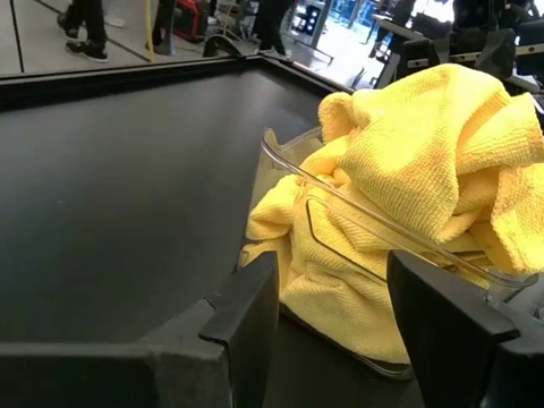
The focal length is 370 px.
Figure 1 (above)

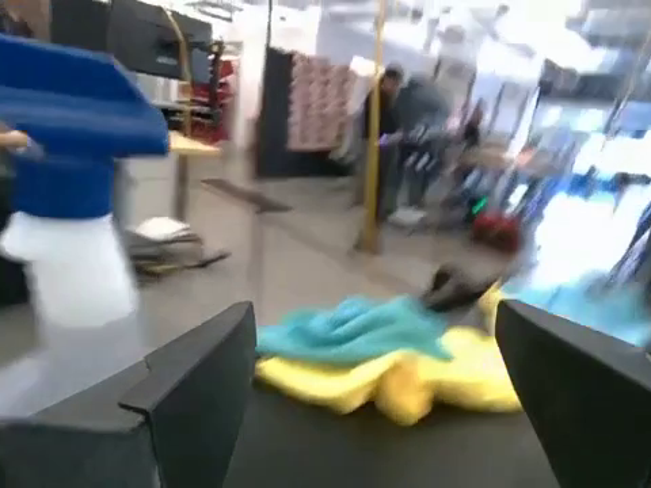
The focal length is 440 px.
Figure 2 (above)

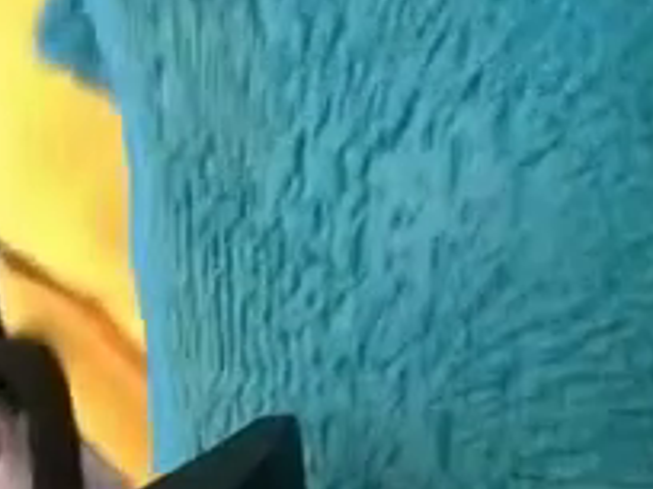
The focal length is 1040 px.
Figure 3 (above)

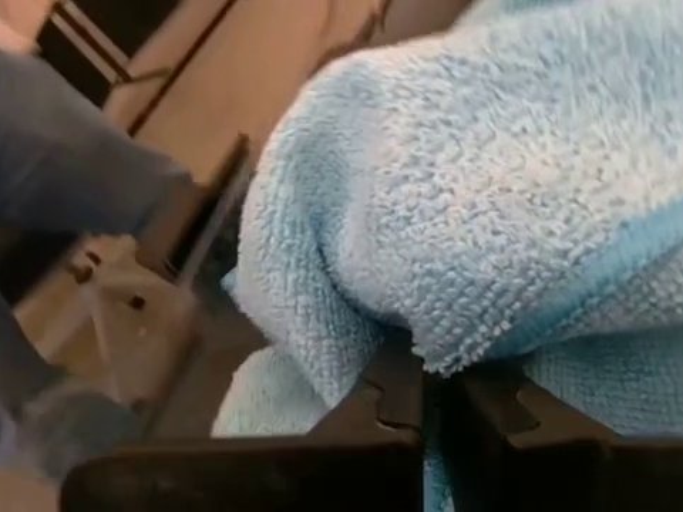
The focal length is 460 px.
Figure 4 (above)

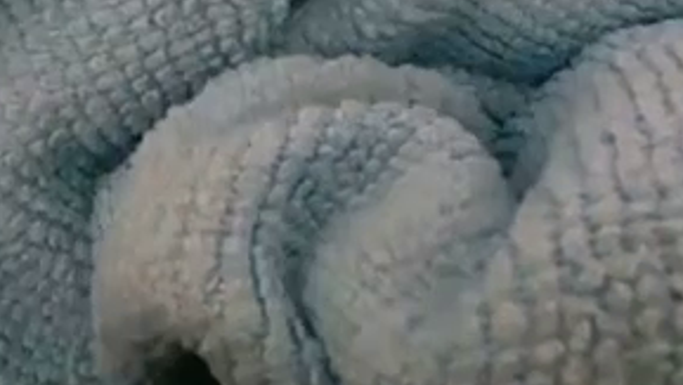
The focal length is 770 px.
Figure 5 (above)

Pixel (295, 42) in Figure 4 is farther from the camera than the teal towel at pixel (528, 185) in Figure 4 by 1.707 m.
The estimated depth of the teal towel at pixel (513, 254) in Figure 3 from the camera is 0.109 m.
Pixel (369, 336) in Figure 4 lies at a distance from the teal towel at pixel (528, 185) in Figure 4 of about 0.045 m.
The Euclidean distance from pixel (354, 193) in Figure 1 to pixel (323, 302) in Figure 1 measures 0.070 m.
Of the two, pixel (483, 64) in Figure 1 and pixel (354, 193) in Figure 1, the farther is pixel (483, 64) in Figure 1.
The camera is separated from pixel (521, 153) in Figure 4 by 0.080 m.
